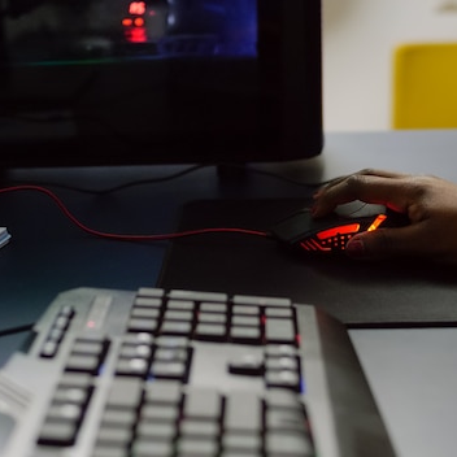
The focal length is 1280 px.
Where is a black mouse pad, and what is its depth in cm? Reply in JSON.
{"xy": [352, 277], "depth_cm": 113.7}
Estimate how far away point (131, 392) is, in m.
0.865
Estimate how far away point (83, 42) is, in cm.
140.9
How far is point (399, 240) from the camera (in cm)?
114.9
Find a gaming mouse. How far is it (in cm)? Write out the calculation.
Pixel: (334, 226)
Edges: (273, 236), (405, 216)
Apparent size = √((405 − 273)² + (236 − 216)²) = 134 px
Physical size ≈ 12.4 cm
Depth = focal length × physical size / apparent size = 1280 × 12.4 / 134 = 118.4 cm
